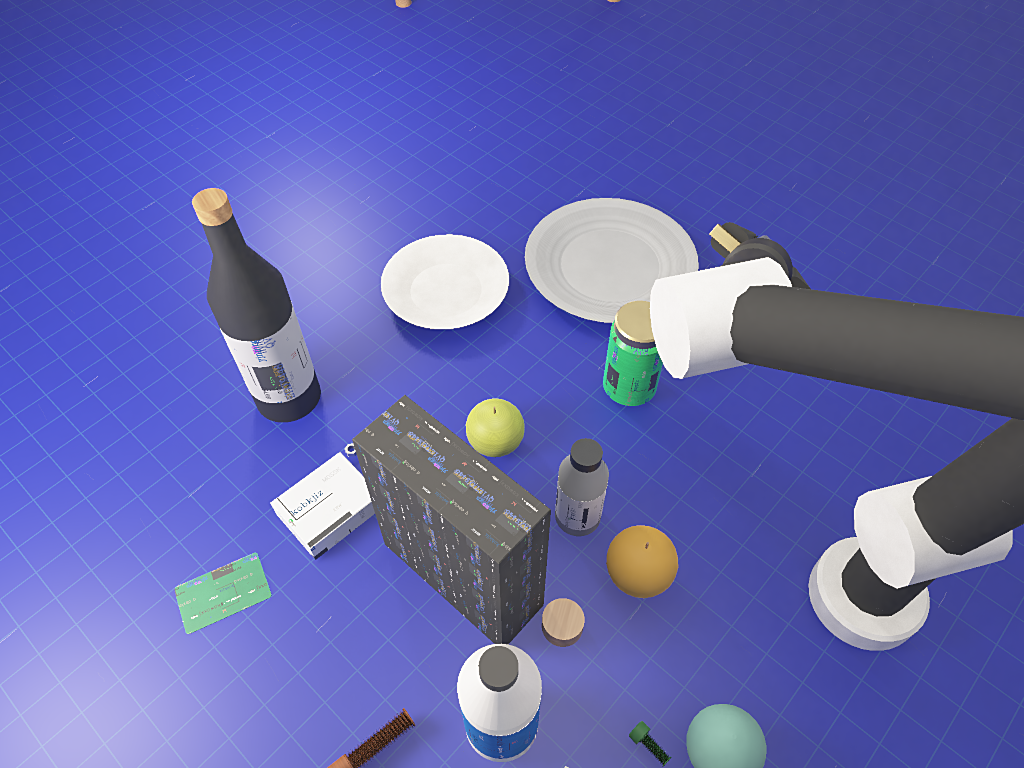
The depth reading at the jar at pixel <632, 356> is 85.9 cm.
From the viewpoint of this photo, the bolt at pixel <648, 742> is 71.4 cm away.
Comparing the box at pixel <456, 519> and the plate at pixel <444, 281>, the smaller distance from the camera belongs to the box.
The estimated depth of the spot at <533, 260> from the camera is 105.5 cm.
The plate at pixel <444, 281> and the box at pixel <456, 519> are 49.0 cm apart.
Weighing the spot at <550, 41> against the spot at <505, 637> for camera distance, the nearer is the spot at <505, 637>.
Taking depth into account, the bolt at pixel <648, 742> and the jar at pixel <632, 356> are 37.6 cm apart.
